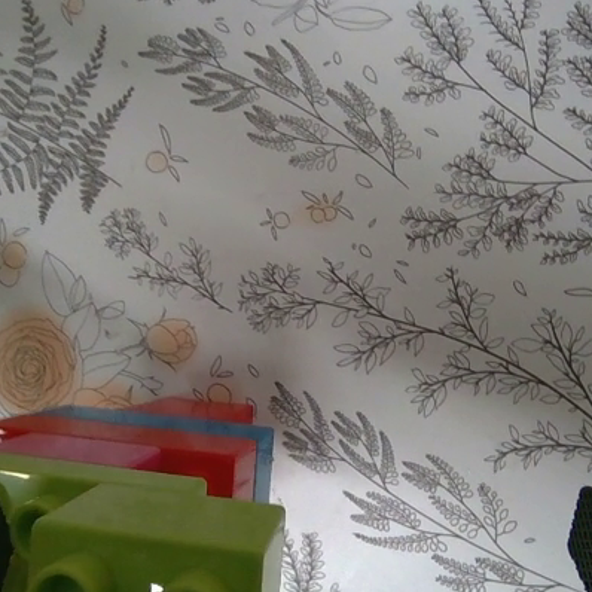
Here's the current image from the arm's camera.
what's the side-to-side gap from the fingers to the green brick @ (139, 571)
Use centimeters. -> 2.0 left
